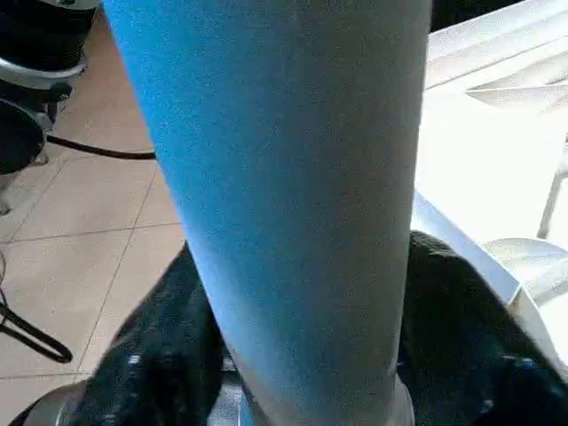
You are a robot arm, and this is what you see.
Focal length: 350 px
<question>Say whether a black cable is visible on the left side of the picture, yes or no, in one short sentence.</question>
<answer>Yes, a black cable is visible on the left side.</answer>
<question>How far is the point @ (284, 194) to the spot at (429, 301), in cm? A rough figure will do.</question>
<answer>4</answer>
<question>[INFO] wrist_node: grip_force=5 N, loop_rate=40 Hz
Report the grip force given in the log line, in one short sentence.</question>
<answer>The grip force is 5 N.</answer>
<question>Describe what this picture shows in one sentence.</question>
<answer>A large, smooth cylinder with a bluish left side and a greyish right side fills the middle of the view between dark gripper parts, with a tiled floor and black cable on the left and a very bright white area on the right.</answer>
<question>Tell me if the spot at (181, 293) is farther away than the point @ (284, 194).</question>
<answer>Yes</answer>
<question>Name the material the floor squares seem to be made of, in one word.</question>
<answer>Ceramic</answer>
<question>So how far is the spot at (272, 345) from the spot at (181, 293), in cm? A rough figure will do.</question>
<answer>2</answer>
